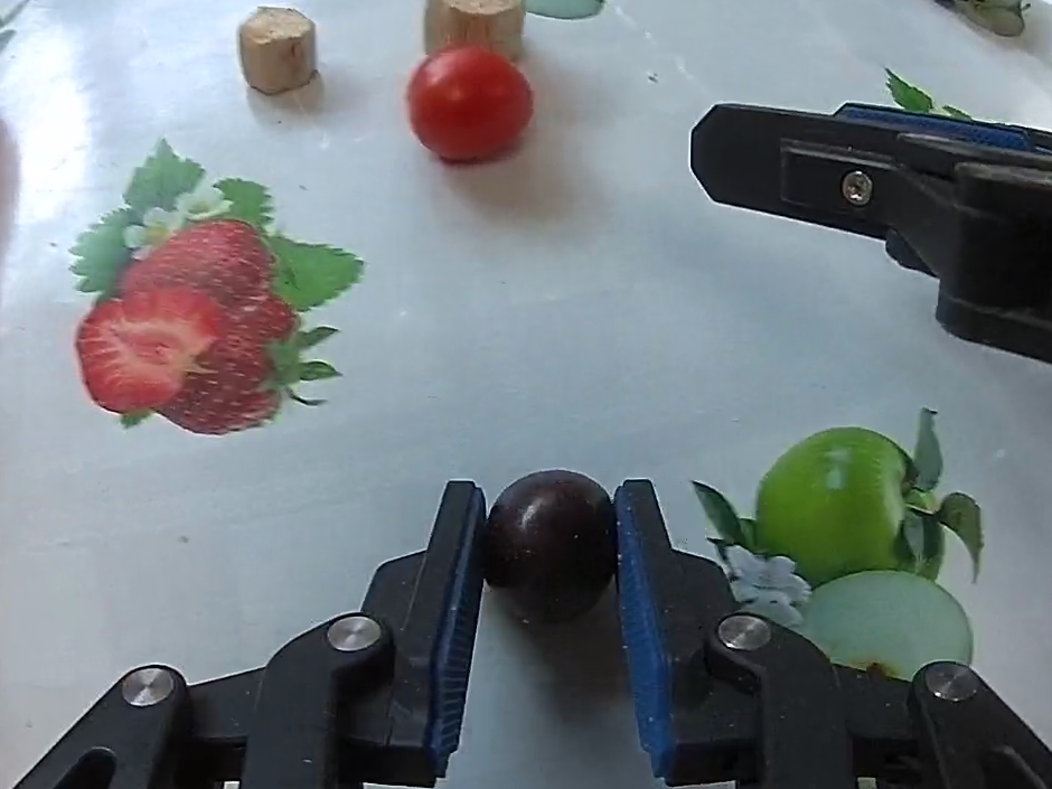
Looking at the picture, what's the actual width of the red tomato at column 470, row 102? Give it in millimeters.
33 mm
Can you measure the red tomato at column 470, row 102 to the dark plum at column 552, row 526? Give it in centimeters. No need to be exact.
11 cm
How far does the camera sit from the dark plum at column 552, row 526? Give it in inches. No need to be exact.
4 in
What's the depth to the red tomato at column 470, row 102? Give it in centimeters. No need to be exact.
17 cm
